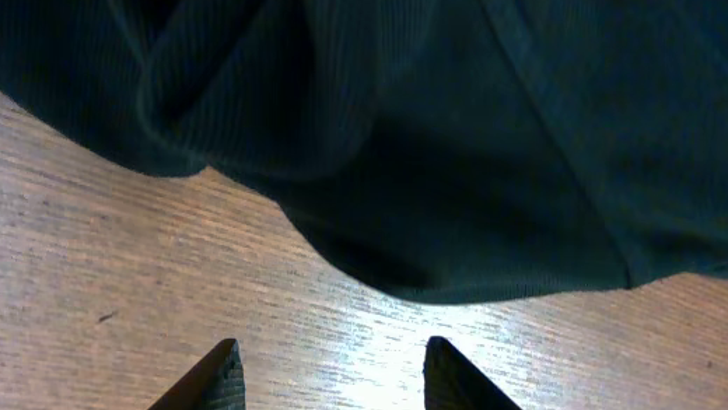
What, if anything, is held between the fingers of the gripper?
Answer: Nothing is held between them.
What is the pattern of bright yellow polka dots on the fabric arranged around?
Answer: The fabric has no yellow polka dots; it is plain and dark.
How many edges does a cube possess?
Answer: Twelve edges.
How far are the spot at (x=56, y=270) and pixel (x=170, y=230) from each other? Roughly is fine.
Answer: About 3 cm
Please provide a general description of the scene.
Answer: A dark, bluish-green piece of fabric with folds and a visible seam lies across a brown wood-grain surface. Two black gripper fingers are visible at the bottom edge of the photo, with a bright patch of light on the surface between them.
